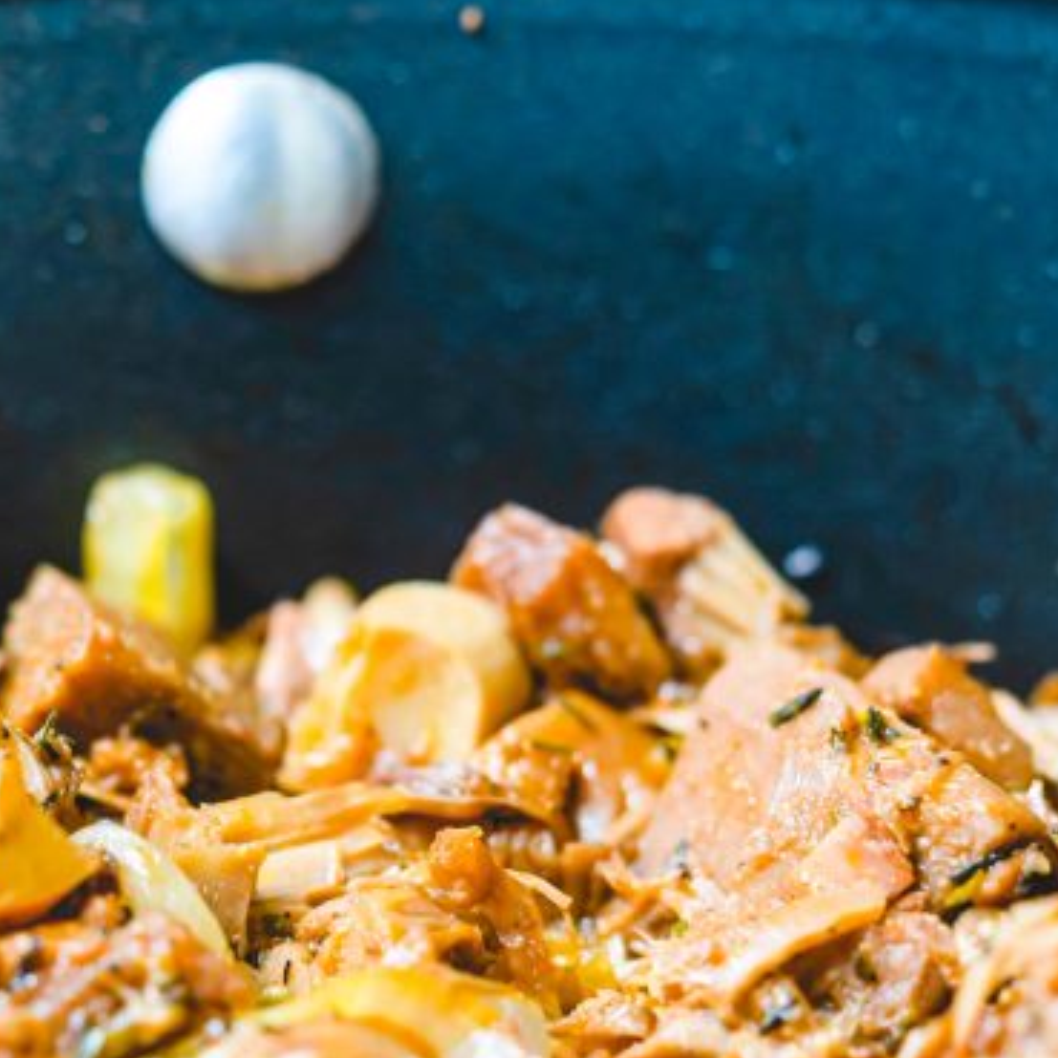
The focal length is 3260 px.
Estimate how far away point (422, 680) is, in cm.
19.5
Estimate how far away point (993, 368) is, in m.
0.199
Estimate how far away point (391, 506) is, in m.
0.209
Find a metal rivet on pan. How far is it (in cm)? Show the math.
Location: (259, 176)
Endpoints: (144, 213), (374, 141)
Apparent size = √((374 - 144)² + (213 - 141)²) = 241 px
Real size ≈ 1.4 cm
Depth = focal length × real size / apparent size = 3260 × 1.4 / 241 = 18.9 cm
